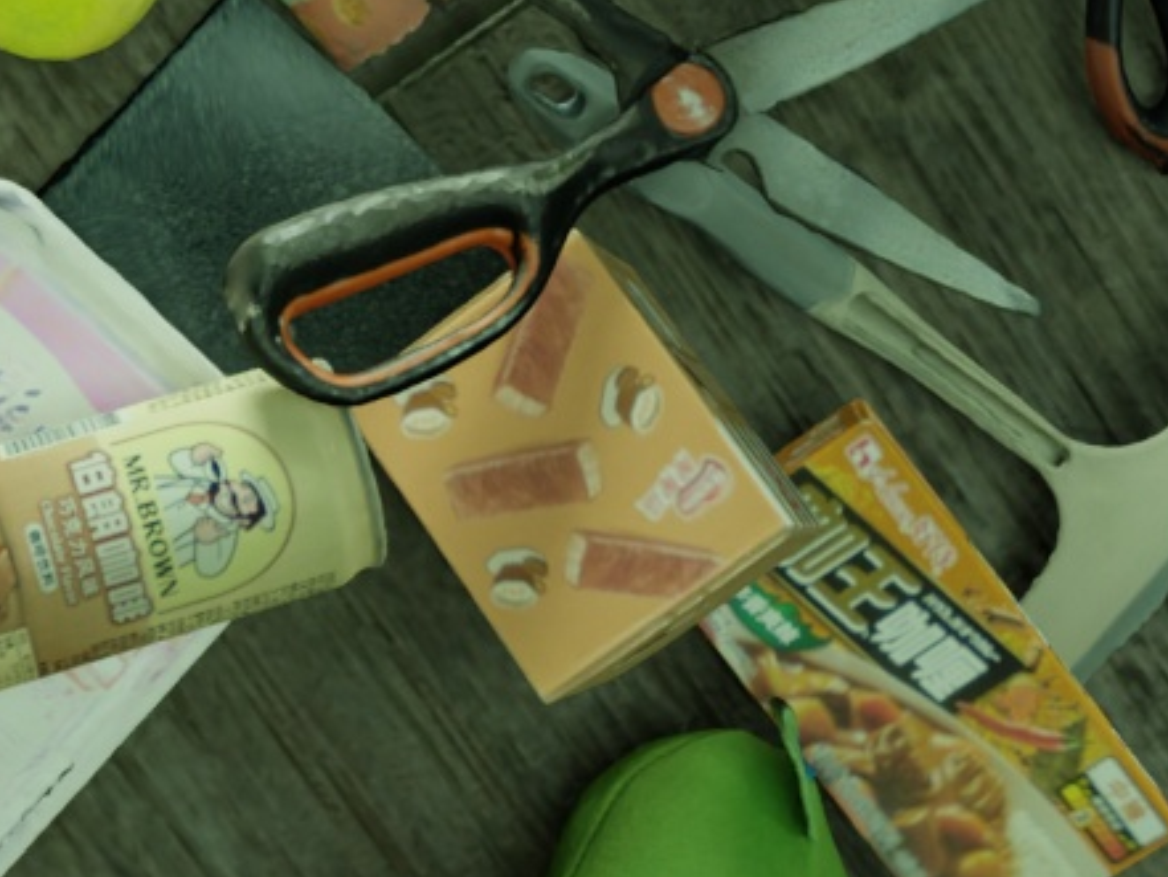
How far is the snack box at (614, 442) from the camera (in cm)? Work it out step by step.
Edge pixels: (565, 245), (792, 552)
Real size ≈ 10.1 cm
Size in pixels = √((792 - 565)² + (552 - 245)²) = 382 px
Focal length ≈ 2430 px
Depth = focal length · real size / size in pixels = 2430 · 10.1 / 382 = 64.2 cm
